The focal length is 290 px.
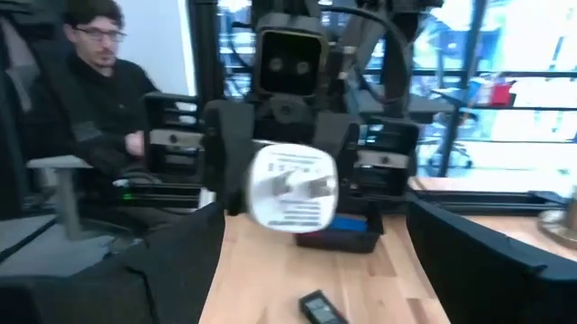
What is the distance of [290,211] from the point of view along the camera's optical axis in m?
0.095

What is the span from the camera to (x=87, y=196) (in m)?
1.183

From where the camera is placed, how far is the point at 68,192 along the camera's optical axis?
1.134 m

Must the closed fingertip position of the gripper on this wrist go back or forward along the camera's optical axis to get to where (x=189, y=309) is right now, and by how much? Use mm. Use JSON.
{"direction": "back", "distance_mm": 31}

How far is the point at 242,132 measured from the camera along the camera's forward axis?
16.4cm

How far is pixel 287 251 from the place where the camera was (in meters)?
0.501

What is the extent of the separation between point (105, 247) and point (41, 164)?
0.998 meters

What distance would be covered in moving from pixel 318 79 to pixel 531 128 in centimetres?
415.2

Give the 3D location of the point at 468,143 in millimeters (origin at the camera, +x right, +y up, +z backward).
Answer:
(2083, 215, -3486)

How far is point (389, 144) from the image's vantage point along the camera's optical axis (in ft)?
0.670

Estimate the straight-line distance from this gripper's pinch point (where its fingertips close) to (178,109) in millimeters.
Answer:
132

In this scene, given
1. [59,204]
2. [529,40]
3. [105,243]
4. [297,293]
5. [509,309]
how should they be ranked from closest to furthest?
[509,309]
[297,293]
[59,204]
[105,243]
[529,40]

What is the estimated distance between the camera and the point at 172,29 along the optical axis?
1.351 meters

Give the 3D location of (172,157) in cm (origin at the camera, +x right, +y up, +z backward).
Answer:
(-8.5, 0.3, -20.3)

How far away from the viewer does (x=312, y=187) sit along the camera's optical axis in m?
0.095

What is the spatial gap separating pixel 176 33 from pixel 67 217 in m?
0.924

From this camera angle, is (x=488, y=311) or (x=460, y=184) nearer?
(x=488, y=311)

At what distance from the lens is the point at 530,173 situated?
3028mm

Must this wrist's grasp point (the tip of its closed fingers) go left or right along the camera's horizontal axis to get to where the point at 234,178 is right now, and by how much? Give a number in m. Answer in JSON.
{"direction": "left", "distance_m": 0.037}

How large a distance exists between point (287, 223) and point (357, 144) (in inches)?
3.98

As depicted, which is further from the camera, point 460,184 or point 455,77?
point 455,77

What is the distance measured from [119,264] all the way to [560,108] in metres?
3.028

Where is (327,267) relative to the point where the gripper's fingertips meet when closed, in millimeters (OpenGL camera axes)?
(42, -151, -356)

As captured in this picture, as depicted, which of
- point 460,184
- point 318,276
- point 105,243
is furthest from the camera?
point 105,243

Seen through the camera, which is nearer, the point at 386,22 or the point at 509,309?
the point at 509,309

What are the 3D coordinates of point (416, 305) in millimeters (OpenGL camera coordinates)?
(168, -199, -400)

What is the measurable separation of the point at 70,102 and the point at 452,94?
8.925 ft
